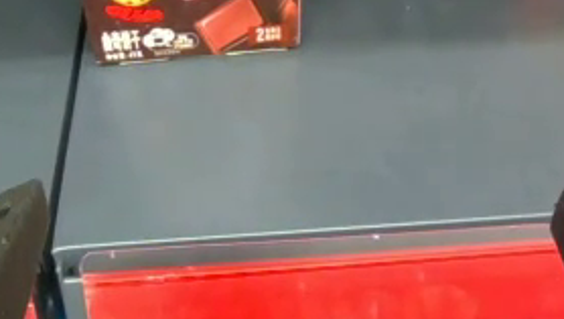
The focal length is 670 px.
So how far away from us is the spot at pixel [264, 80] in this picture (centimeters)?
around 27.5 centimeters
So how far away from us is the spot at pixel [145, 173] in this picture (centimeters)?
around 23.1 centimeters
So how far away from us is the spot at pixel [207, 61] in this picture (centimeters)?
around 28.4 centimeters
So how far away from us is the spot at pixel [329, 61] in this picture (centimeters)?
around 28.6 centimeters
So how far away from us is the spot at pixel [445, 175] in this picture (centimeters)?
around 23.3 centimeters
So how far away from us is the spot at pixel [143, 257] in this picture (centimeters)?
around 20.5 centimeters
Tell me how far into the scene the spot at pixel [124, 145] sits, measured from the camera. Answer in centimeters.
around 24.2 centimeters
